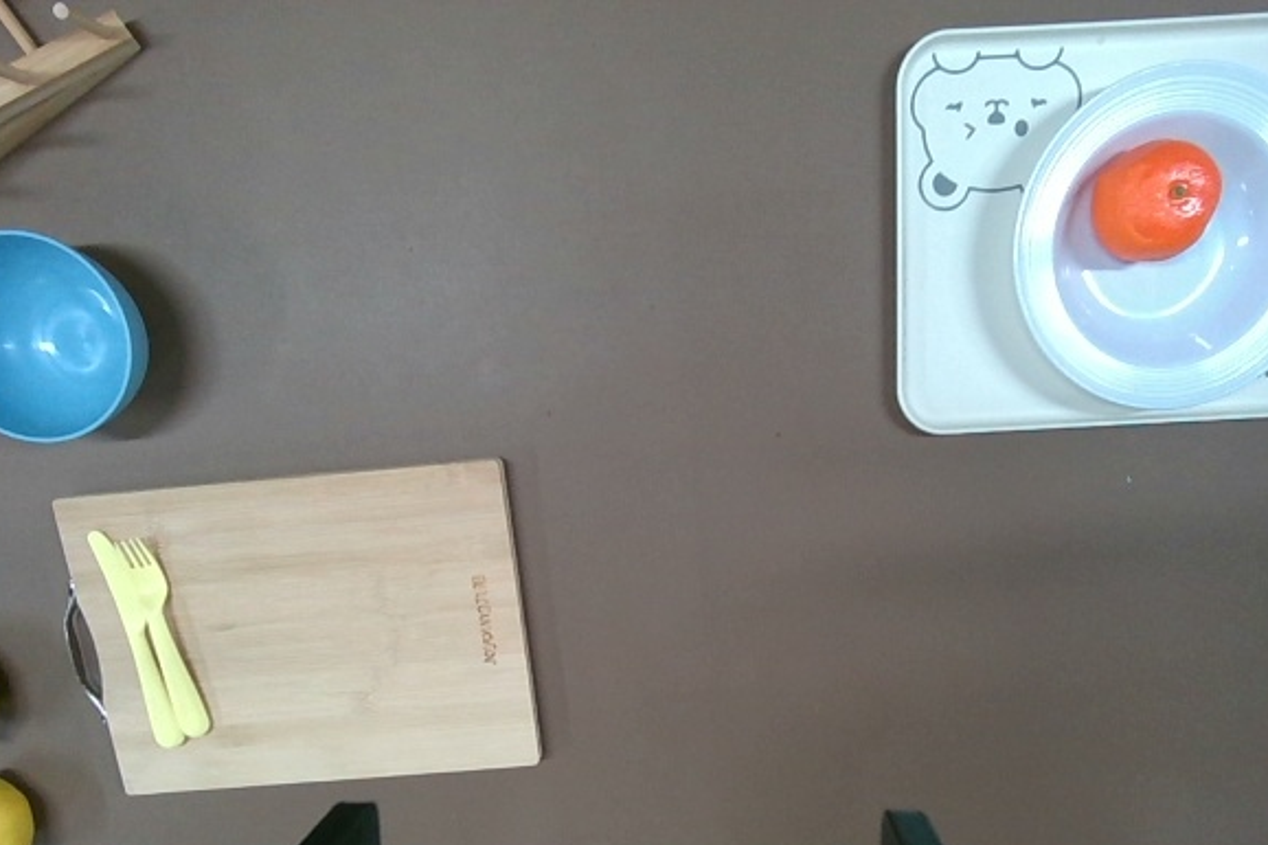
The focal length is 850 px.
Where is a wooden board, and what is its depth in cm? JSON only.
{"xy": [349, 604], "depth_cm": 63.1}
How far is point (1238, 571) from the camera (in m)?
0.642
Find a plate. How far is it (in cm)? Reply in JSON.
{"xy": [1172, 334], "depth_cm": 60.4}
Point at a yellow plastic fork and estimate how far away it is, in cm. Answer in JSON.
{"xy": [148, 580], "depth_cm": 62.0}
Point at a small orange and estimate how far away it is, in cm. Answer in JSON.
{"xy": [1157, 192], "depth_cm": 53.2}
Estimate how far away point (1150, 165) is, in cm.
53.4
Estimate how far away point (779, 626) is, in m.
0.650
